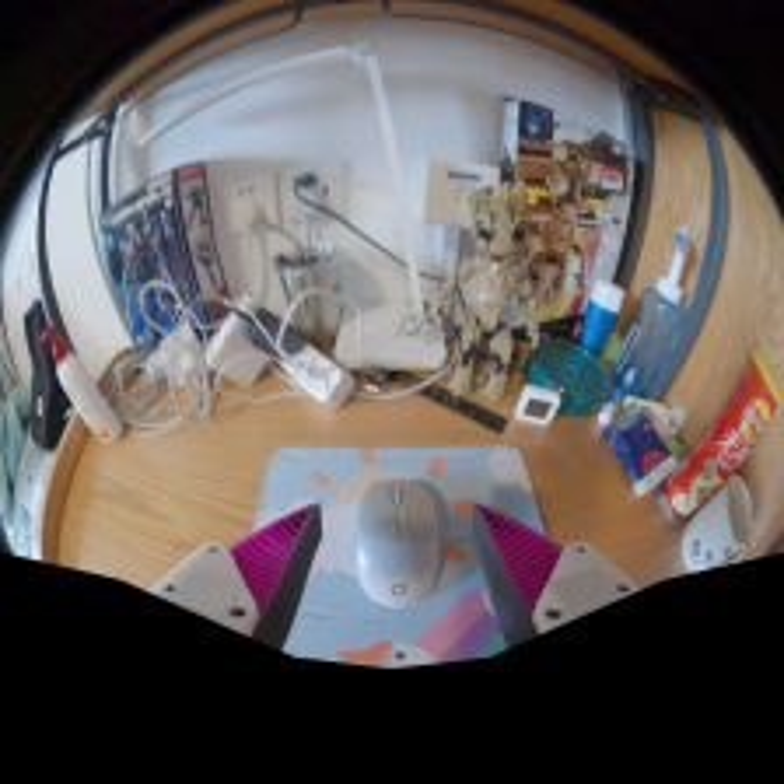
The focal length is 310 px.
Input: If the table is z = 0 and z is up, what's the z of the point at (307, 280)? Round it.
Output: approx. 11 cm
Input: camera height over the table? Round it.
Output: approx. 26 cm
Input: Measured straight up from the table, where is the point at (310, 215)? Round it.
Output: approx. 17 cm
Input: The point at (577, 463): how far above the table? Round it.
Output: approx. 0 cm
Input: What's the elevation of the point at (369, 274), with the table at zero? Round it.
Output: approx. 8 cm
